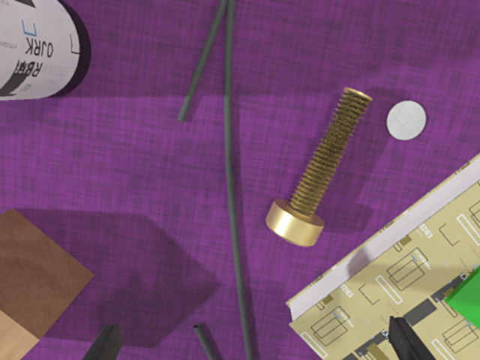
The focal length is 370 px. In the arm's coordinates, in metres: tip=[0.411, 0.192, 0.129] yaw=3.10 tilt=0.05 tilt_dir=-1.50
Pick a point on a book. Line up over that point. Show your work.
Book: at (450, 249)
Going straight down, the gripper lands at: (253, 240)
Gap right in the picture ≈ 0.107 m
Gap up in the picture ≈ 0.001 m
Picture right, in the arm's axes = (cos(yaw), sin(yaw)) = (cos(3.10), sin(3.10)) = (-0.999, 0.042)
Picture up, in the arm's axes = (-sin(yaw), cos(yaw)) = (-0.042, -0.999)
Move = gap right × picture right + gap up × picture up = 0.107 × (-0.999, 0.042) + 0.001 × (-0.042, -0.999) = (-0.107, 0.003) m
Target = tip + move = (0.411, 0.192) + (-0.107, 0.003) = (0.304, 0.195) m
Distance to move = √((-0.107)² + 0.003²) = 0.107 m
Lined up before the move (within 0.02 m)? 0.107 ≥ 0.02, so no
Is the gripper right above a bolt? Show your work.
Bolt: at (317, 176)
Going straight down, the gripper lands at: (253, 240)
Gap right in the picture ≈ 0.034 m
Gap up in the picture ≈ 0.043 m
Picture right, in the arm's axes = (cos(yaw), sin(yaw)) = (cos(3.10), sin(3.10)) = (-0.999, 0.042)
Picture up, in the arm's axes = (-sin(yaw), cos(yaw)) = (-0.042, -0.999)
Move = gap right × picture right + gap up × picture up = 0.034 × (-0.999, 0.042) + 0.043 × (-0.042, -0.999) = (-0.036, -0.042) m
Target = tip + move = (0.411, 0.192) + (-0.036, -0.042) = (0.375, 0.150) m
Distance to move = √((-0.036)² + (-0.042)²) = 0.055 m
Lined up (within 0.02 m)? 0.055 ≥ 0.02, so no
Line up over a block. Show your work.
Block: at (0, 289)
Going straight down, the gripper lands at: (253, 240)
Gap right in the picture ≈ -0.119 m
Gap up in the picture ≈ 0.000 m
Picture right, in the arm's axes = (cos(yaw), sin(yaw)) = (cos(3.10), sin(3.10)) = (-0.999, 0.042)
Picture up, in the arm's axes = (-sin(yaw), cos(yaw)) = (-0.042, -0.999)
Move = gap right × picture right + gap up × picture up = -0.119 × (-0.999, 0.042) + 0.000 × (-0.042, -0.999) = (0.119, -0.005) m
Target = tip + move = (0.411, 0.192) + (0.119, -0.005) = (0.530, 0.187) m
Distance to move = √(0.119² + (-0.005)²) = 0.119 m
Lined up before the move (within 0.02 m)? 0.119 ≥ 0.02, so no
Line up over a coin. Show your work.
Coin: at (406, 120)
Going straight down, the gripper lands at: (253, 240)
Gap right in the picture ≈ 0.086 m
Gap up in the picture ≈ 0.070 m
Picture right, in the arm's axes = (cos(yaw), sin(yaw)) = (cos(3.10), sin(3.10)) = (-0.999, 0.042)
Picture up, in the arm's axes = (-sin(yaw), cos(yaw)) = (-0.042, -0.999)
Move = gap right × picture right + gap up × picture up = 0.086 × (-0.999, 0.042) + 0.070 × (-0.042, -0.999) = (-0.089, -0.066) m
Target = tip + move = (0.411, 0.192) + (-0.089, -0.066) = (0.322, 0.126) m
Distance to move = √((-0.089)² + (-0.066)²) = 0.111 m
Lined up before the move (within 0.02 m)? 0.111 ≥ 0.02, so no
